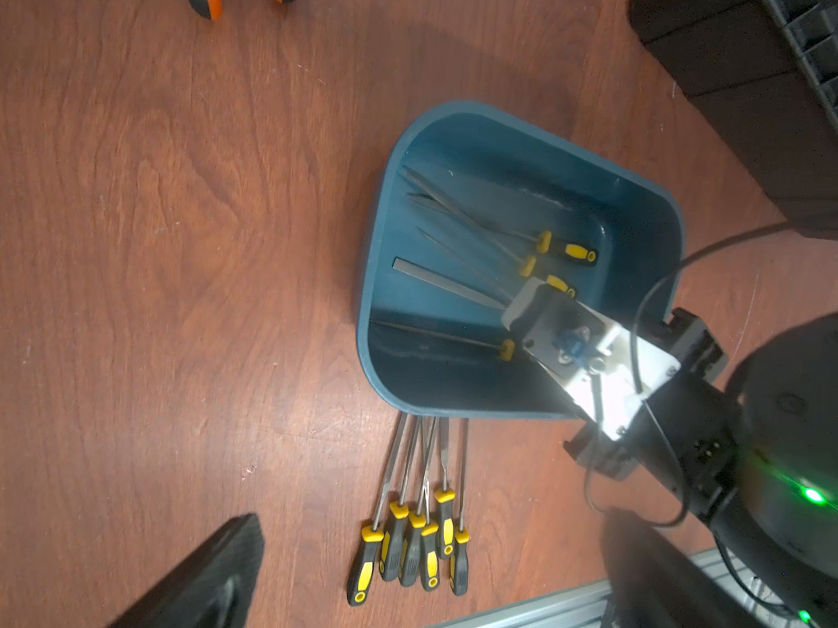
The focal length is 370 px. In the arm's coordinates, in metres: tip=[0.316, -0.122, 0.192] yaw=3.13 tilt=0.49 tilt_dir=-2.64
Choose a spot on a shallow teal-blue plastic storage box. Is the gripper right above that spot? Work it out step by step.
Shallow teal-blue plastic storage box: pixel (525, 181)
Where the gripper would land: (325, 331)
Gap right in the picture ≈ 0.155 m
Gap up in the picture ≈ 0.098 m
Picture right, in the arm's axes = (cos(yaw), sin(yaw)) = (cos(3.13), sin(3.13)) = (-1.000, 0.012)
Picture up, in the arm's axes = (-sin(yaw), cos(yaw)) = (-0.012, -1.000)
Move = gap right × picture right + gap up × picture up = 0.155 × (-1.000, 0.012) + 0.098 × (-0.012, -1.000) = (-0.156, -0.096) m
Goal = tip + move = (0.316, -0.122) + (-0.156, -0.096) = (0.160, -0.218) m
Distance to move = √((-0.156)² + (-0.096)²) = 0.183 m
Lined up (within 0.02 m)? 0.183 ≥ 0.02, so no
